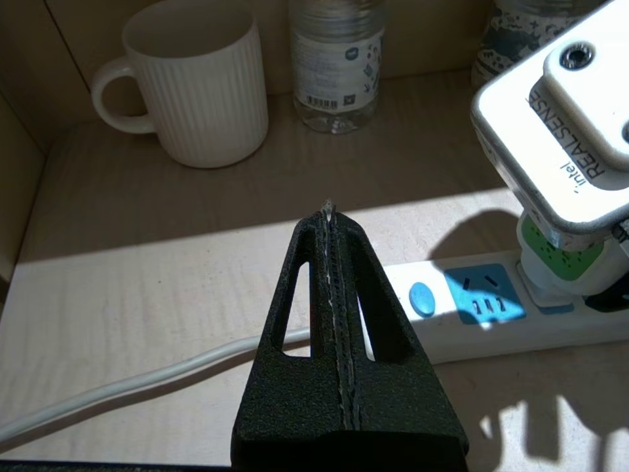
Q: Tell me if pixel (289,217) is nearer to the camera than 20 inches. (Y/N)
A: Y.
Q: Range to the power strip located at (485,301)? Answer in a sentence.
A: I'd estimate 8.6 inches.
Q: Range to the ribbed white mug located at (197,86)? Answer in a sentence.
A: Its depth is about 11.1 inches.
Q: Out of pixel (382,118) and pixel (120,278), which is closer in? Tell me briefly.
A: Going with pixel (120,278).
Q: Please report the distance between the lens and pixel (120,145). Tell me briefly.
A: Around 13.9 inches.
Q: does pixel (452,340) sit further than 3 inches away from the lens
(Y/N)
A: Y.
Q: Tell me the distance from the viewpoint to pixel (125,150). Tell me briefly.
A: Maybe 13.8 inches.
